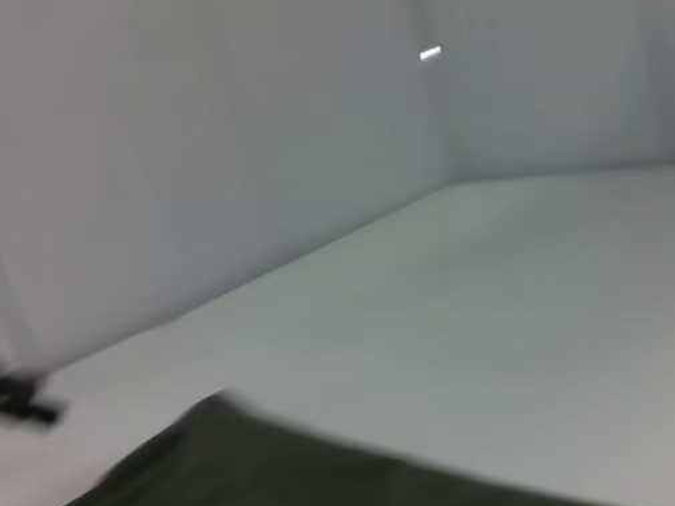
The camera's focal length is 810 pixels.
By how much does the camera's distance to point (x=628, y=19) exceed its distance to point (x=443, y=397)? 44.2 cm
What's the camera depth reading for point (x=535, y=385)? 56.7 cm
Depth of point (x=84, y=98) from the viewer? 94.6 cm
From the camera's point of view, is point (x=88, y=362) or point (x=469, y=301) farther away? point (x=88, y=362)
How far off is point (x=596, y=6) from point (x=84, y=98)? 65.1 cm
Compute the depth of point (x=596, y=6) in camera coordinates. 105.5 cm
